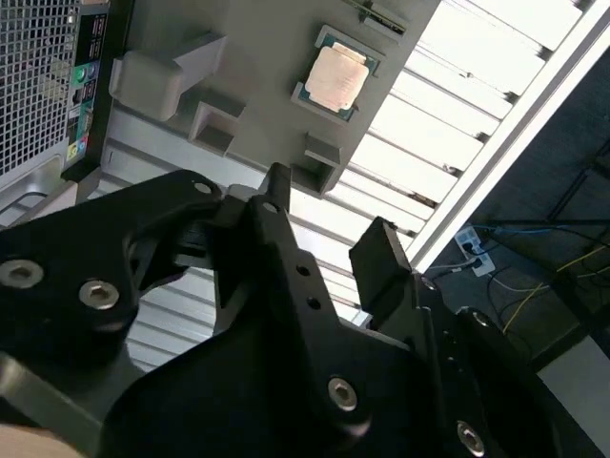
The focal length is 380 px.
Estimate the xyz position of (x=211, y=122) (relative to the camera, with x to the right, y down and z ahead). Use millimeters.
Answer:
(-84, -95, 344)

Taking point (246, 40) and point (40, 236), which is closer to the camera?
point (40, 236)

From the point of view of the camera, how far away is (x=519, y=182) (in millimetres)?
1256

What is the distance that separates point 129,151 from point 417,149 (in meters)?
0.281

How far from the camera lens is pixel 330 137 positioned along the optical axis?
0.349 meters

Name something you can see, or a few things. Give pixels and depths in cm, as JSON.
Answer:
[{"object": "cpu", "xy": [336, 78], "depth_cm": 30.7}]

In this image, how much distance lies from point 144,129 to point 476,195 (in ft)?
1.090

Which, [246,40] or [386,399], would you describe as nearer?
[386,399]

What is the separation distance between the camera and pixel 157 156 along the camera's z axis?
0.373 meters

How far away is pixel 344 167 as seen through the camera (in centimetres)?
36.5

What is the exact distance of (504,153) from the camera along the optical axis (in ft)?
1.168

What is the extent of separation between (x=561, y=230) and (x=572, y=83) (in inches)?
47.88

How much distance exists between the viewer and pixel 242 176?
379 millimetres

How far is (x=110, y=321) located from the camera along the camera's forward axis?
0.198 ft

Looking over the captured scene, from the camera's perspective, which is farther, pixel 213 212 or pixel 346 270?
pixel 346 270

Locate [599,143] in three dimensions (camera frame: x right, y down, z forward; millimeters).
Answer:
(936, -264, 1181)

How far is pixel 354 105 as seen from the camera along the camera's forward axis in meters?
0.326
